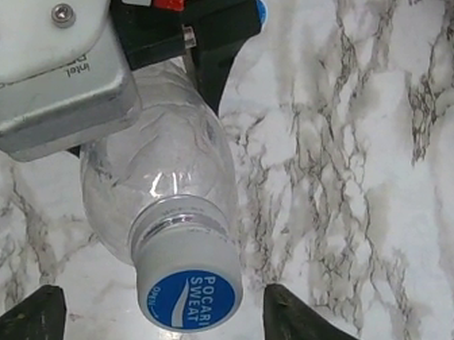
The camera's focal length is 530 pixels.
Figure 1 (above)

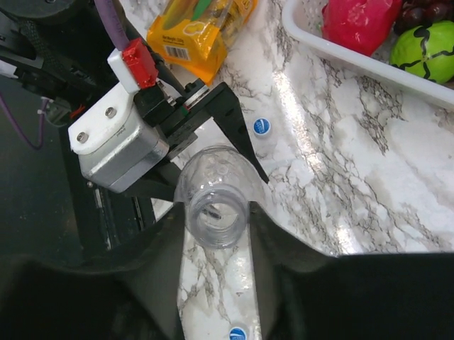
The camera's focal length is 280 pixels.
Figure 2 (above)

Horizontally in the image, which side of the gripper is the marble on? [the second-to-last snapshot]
right
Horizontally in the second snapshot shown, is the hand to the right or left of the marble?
left
